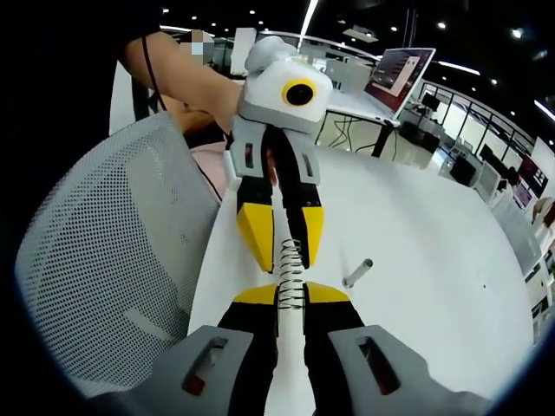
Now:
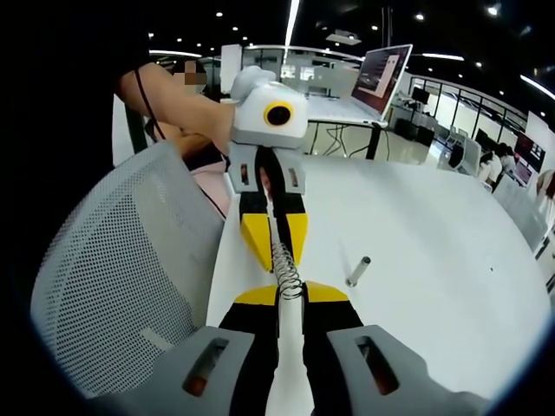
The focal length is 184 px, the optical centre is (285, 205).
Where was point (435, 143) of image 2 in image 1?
[439, 151]
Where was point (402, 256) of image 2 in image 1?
[401, 260]
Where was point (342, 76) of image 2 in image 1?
[354, 72]
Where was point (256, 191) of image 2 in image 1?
[260, 176]
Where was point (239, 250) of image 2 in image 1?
[235, 236]
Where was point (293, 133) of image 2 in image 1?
[310, 117]
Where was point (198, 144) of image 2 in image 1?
[200, 122]
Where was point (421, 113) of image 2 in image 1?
[428, 120]
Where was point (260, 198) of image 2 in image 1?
[264, 186]
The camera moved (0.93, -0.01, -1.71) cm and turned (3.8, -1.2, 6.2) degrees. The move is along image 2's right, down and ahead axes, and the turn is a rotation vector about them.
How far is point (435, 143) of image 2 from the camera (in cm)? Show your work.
Same point in image 1: (439, 151)
Lens distortion: too large to triangulate
Depth ≈ 374.5 cm
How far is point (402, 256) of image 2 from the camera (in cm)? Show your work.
Same point in image 1: (401, 260)
Lens distortion: too large to triangulate
Depth ≈ 26.4 cm
